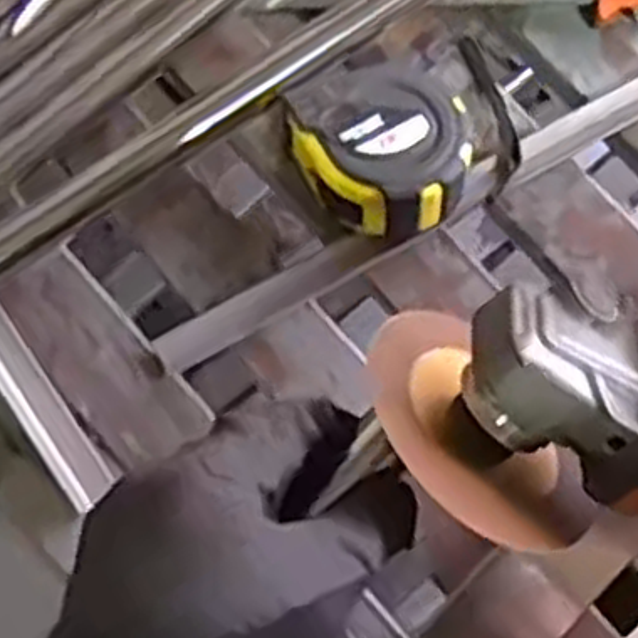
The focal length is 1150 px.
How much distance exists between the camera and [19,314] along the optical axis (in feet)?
1.943

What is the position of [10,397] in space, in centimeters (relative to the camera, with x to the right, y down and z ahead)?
(-15.1, 3.8, 58.0)

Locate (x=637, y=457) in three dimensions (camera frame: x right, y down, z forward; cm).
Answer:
(10.7, 4.6, 37.9)

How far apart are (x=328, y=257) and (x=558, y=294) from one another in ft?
0.710

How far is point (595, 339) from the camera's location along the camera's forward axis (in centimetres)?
38.5

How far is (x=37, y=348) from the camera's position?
0.588m

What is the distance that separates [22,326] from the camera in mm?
590

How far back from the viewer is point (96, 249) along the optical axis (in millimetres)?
605

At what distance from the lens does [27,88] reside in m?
0.605

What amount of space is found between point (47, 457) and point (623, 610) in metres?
0.292

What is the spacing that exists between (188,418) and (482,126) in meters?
0.215

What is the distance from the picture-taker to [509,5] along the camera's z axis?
609mm

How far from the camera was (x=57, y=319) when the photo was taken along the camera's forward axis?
0.593m

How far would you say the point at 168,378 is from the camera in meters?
0.591

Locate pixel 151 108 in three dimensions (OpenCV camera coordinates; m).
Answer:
(-0.088, -0.112, 0.612)

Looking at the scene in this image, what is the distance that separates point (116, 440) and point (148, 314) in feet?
0.215

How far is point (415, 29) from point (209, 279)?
0.585 ft

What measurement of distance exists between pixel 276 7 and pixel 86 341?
0.685ft
